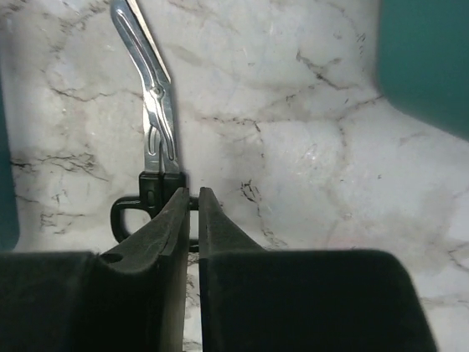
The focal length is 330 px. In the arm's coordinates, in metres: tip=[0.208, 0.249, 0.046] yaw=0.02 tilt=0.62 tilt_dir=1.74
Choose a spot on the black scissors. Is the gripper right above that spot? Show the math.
Black scissors: pixel (162, 178)
Spot straight below the gripper: (202, 175)
Offset right in the image ≈ -0.022 m
Offset up in the image ≈ -0.002 m
Image right, in the arm's axes = (cos(yaw), sin(yaw)) = (cos(0.02), sin(0.02)) = (1.000, 0.020)
Image up, in the arm's axes = (-sin(yaw), cos(yaw)) = (-0.020, 1.000)
Move = offset right × image right + offset up × image up = -0.022 × (1.000, 0.020) + (-0.002) × (-0.020, 1.000) = (-0.022, -0.002) m
New position = tip + move = (0.208, 0.249) + (-0.022, -0.002) = (0.186, 0.247) m
Length of the move = √((-0.022)² + (-0.002)²) = 0.022 m
Lined up (within 0.02 m)? 0.022 ≥ 0.02, so no
